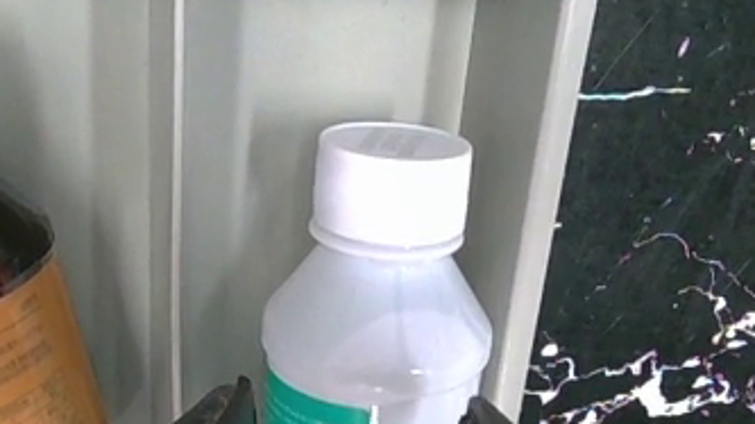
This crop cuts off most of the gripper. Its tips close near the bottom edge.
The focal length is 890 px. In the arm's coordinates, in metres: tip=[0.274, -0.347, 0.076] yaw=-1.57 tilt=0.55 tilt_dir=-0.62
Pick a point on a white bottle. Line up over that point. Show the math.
White bottle: pixel (375, 334)
Spot straight below the gripper: (324, 370)
Offset right in the image ≈ 0.009 m
Offset up in the image ≈ 0.006 m
Image right, in the arm's axes = (cos(yaw), sin(yaw)) = (cos(-1.57), sin(-1.57)) = (0.001, -1.000)
Image up, in the arm's axes = (-sin(yaw), cos(yaw)) = (1.000, 0.001)
Move = offset right × image right + offset up × image up = 0.009 × (0.001, -1.000) + 0.006 × (1.000, 0.001) = (0.006, -0.009) m
Goal = tip + move = (0.274, -0.347) + (0.006, -0.009) = (0.280, -0.356) m
Length of the move = √(0.006² + (-0.009)²) = 0.011 m
Lined up to begin with (within 0.02 m)? 0.011 < 0.02, so yes
